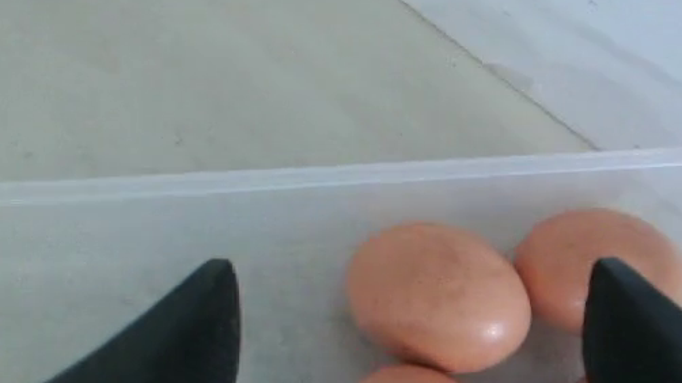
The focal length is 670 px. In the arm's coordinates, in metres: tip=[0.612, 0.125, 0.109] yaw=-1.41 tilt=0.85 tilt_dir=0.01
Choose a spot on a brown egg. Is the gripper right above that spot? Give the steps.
Brown egg: pixel (434, 294)
Where the gripper would land: (353, 380)
Error right in the picture ≈ 0.017 m
Error up in the picture ≈ 0.018 m
Picture right, in the arm's axes = (cos(yaw), sin(yaw)) = (cos(-1.41), sin(-1.41)) = (0.160, -0.987)
Picture up, in the arm's axes = (-sin(yaw), cos(yaw)) = (0.987, 0.160)
Move = error right · picture right + error up · picture up = 0.017 · (0.160, -0.987) + 0.018 · (0.987, 0.160) = (0.020, -0.014) m
Goal = tip + move = (0.612, 0.125) + (0.020, -0.014) = (0.632, 0.111) m
Length of the move = √(0.020² + (-0.014)²) = 0.024 m
Lined up (within 0.02 m)? 0.024 ≥ 0.02, so no
